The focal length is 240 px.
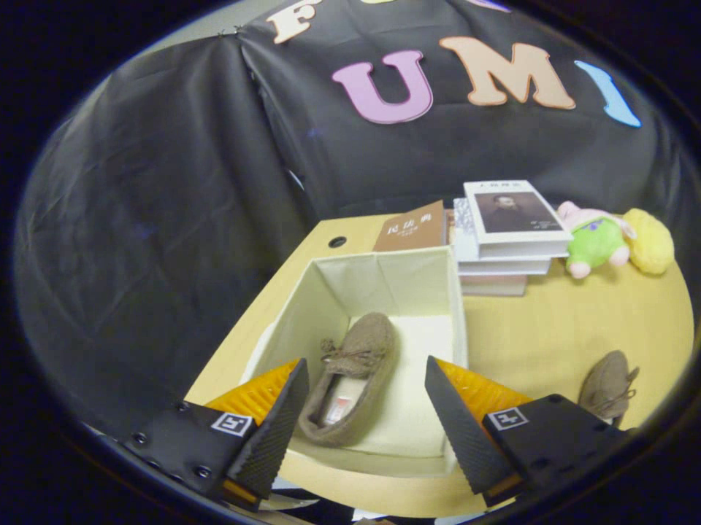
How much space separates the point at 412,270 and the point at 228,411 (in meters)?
0.278

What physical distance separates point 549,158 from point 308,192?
0.908 metres

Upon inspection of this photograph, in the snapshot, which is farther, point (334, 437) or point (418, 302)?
point (418, 302)

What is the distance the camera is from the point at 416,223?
541mm

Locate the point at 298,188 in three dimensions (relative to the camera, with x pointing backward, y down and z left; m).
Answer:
(-0.950, -0.357, 0.223)

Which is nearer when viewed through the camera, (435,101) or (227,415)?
(227,415)

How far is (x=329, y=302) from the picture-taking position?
1.224ft

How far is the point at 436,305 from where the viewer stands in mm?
341

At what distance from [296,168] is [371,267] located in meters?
0.759

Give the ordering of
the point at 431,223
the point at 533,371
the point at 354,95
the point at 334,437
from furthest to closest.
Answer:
the point at 354,95
the point at 431,223
the point at 533,371
the point at 334,437

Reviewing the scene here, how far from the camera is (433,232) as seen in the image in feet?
1.507

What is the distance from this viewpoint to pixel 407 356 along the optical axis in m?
0.325

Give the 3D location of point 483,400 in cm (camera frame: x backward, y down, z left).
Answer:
(-7.8, 7.1, -5.8)

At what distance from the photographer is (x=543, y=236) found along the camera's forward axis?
28.5cm

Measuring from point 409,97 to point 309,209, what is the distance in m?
0.658

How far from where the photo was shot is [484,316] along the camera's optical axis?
345 millimetres

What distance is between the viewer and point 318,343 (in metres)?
0.328

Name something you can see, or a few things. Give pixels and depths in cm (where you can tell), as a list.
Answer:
- brown book (411, 230): 53.0 cm
- cream storage box (458, 321)
